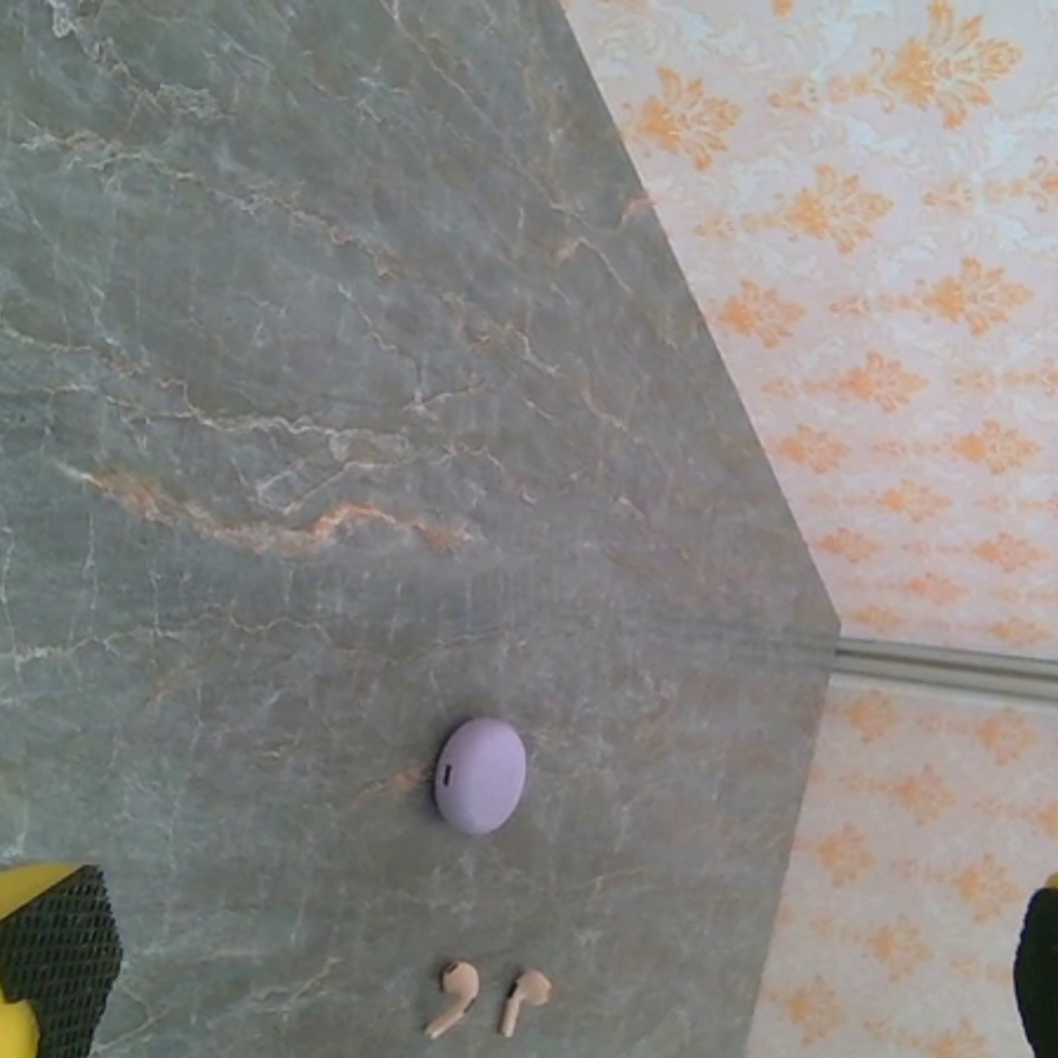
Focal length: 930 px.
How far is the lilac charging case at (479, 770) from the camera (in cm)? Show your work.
Physical span ~ 4.8 cm
Edge pixels: (479, 719), (479, 832)
Span in pixels = 832 - 719 = 113 px
Depth = focal length * physical span / span in pixels = 930 * 4.8 / 113 = 39.5 cm
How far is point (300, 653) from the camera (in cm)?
32.4
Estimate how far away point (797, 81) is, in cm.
42.9
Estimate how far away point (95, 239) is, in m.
0.25
